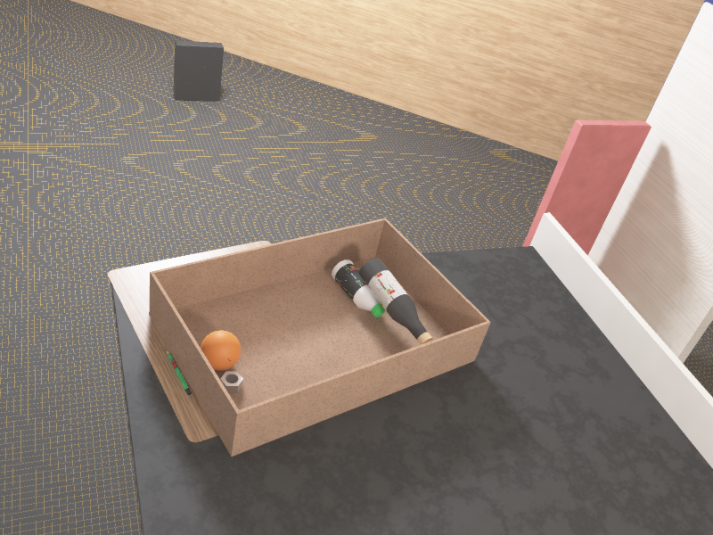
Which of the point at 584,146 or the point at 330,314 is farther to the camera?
the point at 584,146

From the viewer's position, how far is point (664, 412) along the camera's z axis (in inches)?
62.79

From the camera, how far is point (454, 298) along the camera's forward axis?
160.7 cm

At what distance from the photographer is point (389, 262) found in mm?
1786

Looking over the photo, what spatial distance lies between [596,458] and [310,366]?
61.3cm

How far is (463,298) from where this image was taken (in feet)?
5.188

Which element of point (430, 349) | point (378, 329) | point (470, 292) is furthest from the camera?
point (470, 292)

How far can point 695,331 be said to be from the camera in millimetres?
2346

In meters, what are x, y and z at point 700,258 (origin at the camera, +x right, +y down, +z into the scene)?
(1.111, -0.030, 2.309)

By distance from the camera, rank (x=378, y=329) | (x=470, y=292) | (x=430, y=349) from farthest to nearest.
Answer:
(x=470, y=292) > (x=378, y=329) > (x=430, y=349)

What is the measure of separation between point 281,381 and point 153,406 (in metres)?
0.253

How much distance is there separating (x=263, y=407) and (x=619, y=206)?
1850 mm

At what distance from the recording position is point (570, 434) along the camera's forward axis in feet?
4.883

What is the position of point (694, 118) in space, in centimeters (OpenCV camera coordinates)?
(108.7, -48.0, 229.4)

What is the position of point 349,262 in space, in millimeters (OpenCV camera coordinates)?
(-16, -12, 1697)

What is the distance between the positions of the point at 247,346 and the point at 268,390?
125 mm

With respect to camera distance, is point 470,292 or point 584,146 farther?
point 584,146

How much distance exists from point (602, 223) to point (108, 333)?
1835 millimetres

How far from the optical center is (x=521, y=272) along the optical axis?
1.911 meters

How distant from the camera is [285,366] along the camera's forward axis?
1477 millimetres

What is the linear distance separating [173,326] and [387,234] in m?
0.602

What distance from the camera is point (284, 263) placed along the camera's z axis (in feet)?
5.425

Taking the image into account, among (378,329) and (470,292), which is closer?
(378,329)
